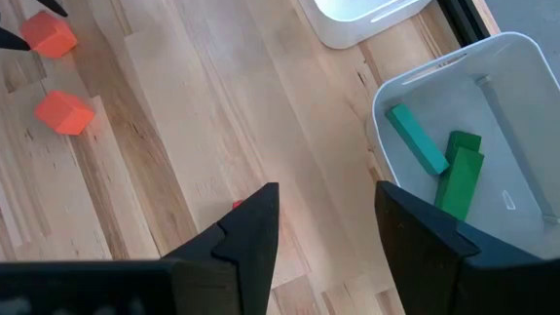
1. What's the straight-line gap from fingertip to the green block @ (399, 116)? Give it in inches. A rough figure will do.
The gap is 8 in.
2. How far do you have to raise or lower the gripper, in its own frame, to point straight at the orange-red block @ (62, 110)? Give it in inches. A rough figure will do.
It's 1 in down in the gripper's frame.
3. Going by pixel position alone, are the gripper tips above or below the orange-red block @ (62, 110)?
The gripper tips appear below the orange-red block @ (62, 110) in the photo.
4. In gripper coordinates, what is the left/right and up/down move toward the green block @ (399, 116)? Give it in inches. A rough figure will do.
It's 3 in right and 1 in down in the gripper's frame.
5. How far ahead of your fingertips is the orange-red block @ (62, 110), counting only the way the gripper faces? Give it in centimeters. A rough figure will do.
19 cm or so.
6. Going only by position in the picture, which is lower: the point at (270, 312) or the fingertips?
In the picture, the point at (270, 312) appears lower than the fingertips.
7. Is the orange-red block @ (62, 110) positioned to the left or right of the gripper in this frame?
It's left for the orange-red block @ (62, 110).
